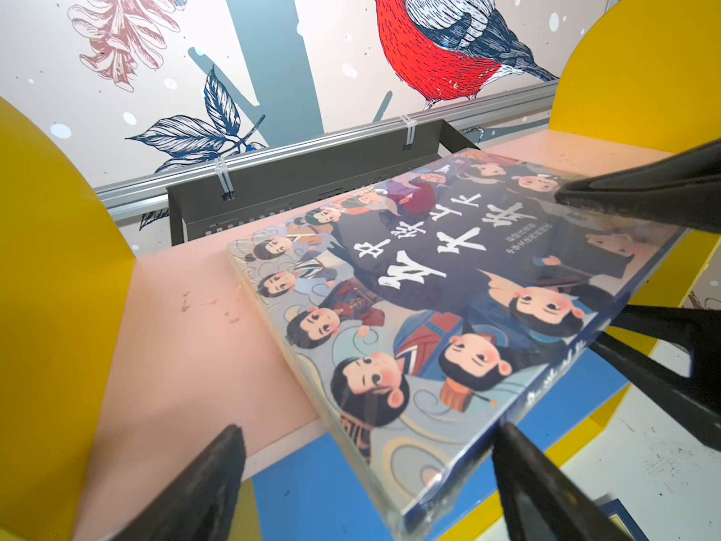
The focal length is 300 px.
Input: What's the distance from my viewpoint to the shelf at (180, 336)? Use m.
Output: 0.176 m
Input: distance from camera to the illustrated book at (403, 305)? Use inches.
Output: 5.3 in
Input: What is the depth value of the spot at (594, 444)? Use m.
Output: 0.474 m
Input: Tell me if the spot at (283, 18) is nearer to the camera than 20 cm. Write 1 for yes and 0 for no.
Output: 0
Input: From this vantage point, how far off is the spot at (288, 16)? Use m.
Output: 0.388 m
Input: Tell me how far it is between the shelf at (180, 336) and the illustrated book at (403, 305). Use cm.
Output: 12.9 cm
